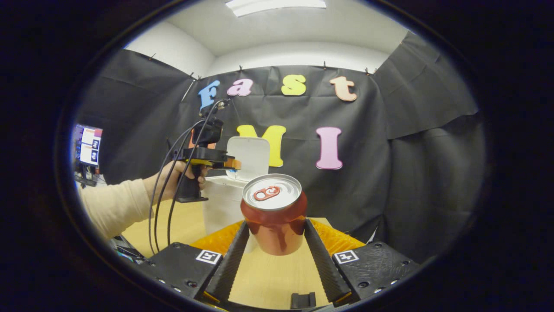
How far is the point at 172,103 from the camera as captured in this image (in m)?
0.90

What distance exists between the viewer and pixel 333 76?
33.88 inches

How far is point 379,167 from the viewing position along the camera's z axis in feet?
2.42

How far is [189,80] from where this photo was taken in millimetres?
1012

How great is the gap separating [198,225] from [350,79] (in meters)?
1.49

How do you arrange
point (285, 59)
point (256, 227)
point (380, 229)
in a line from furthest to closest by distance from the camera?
point (285, 59), point (380, 229), point (256, 227)

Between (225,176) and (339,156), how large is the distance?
26.03 inches

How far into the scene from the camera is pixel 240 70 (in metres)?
1.06

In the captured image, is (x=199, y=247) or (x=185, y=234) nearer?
(x=199, y=247)

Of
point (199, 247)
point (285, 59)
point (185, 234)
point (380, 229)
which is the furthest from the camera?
point (285, 59)

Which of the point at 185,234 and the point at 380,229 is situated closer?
the point at 185,234

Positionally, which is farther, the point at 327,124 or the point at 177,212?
the point at 327,124

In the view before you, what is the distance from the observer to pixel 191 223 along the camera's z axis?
524 mm

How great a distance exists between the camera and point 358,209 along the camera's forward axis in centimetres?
75.3

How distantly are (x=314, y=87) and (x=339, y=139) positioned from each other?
19.69 inches

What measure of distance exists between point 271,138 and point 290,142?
0.13 m

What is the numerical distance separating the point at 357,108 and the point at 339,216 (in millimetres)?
846

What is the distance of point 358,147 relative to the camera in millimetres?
785

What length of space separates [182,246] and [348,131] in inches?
37.16

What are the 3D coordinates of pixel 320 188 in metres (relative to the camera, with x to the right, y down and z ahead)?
(0.259, 0.198, 0.820)

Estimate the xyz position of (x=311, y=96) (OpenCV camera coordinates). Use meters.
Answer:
(0.238, -0.527, 0.900)

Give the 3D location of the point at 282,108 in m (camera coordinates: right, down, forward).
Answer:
(0.025, -0.416, 0.931)

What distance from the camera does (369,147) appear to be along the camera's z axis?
0.77 m
